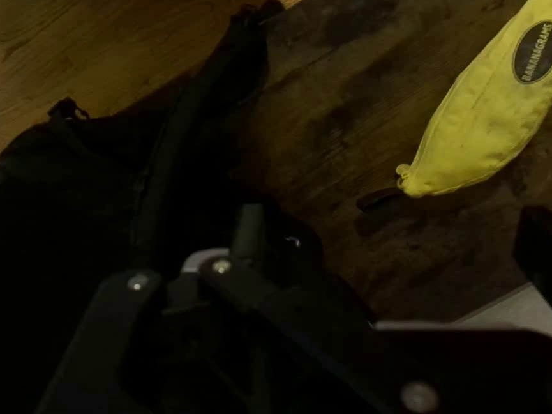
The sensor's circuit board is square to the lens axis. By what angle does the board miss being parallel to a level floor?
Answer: 17 degrees.
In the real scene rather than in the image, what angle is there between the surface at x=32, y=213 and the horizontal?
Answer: 15 degrees.
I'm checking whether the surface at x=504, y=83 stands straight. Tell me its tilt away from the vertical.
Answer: 64 degrees.
